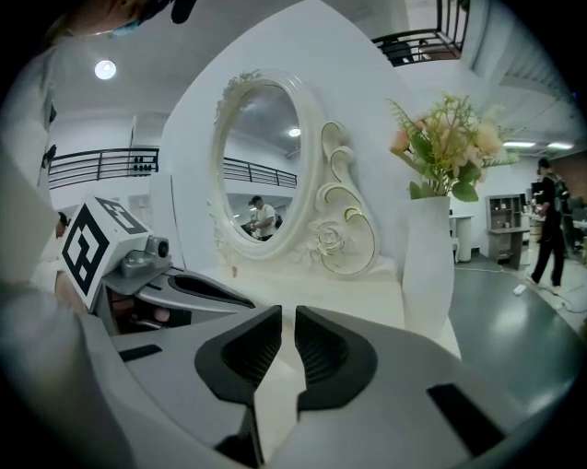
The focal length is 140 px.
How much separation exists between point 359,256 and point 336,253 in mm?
45

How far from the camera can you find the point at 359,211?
23.7 centimetres

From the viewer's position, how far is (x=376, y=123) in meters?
0.22

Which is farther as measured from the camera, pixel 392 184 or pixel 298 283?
pixel 298 283

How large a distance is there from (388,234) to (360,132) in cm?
22.1

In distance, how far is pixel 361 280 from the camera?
0.841ft

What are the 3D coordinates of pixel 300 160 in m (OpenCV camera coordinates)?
(0.016, -0.159, 0.281)

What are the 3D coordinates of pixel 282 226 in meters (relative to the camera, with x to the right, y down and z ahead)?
(-0.027, -0.020, 0.341)

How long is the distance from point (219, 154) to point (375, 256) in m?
0.71

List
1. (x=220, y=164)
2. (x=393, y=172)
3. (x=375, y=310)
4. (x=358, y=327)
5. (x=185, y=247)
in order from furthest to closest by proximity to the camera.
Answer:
1. (x=185, y=247)
2. (x=220, y=164)
3. (x=393, y=172)
4. (x=375, y=310)
5. (x=358, y=327)

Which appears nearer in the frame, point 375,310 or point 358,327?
point 358,327

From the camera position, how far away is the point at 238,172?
1.718 ft

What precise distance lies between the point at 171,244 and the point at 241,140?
1.56 metres

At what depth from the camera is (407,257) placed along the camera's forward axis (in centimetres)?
20.0

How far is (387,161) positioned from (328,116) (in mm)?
167

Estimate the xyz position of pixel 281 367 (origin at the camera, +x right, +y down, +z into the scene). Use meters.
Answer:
(-0.018, 0.210, 0.168)

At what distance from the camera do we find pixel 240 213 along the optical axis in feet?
1.77

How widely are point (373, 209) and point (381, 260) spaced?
0.335 feet

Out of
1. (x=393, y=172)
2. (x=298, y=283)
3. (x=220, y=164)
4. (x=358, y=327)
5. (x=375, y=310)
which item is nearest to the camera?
(x=358, y=327)

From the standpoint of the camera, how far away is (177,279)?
11.6cm

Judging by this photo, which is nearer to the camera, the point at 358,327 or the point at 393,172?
the point at 358,327

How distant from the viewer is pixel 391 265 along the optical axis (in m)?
0.23

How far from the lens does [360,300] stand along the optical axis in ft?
0.66
